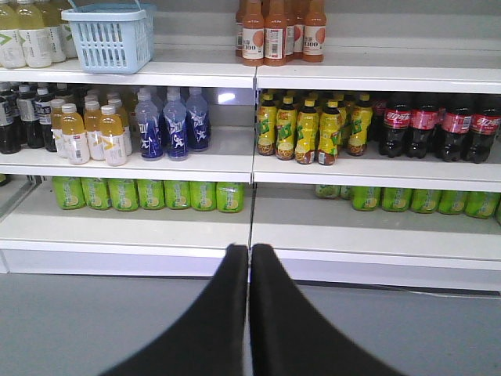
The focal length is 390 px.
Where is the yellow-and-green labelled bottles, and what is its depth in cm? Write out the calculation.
Location: (304, 129)
Endpoints: (304, 164), (310, 98)
Apparent size = √((310 - 304)² + (164 - 98)²) = 66 px
True size ≈ 20.7 cm
Depth = focal length × true size / apparent size = 390 × 20.7 / 66 = 122.3 cm
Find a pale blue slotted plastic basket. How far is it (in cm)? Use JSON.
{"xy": [109, 43], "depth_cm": 99.5}
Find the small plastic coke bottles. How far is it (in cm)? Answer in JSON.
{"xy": [427, 126], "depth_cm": 122.7}
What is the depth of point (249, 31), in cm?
110.4
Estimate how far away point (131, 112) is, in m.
1.301
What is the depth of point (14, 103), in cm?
126.8
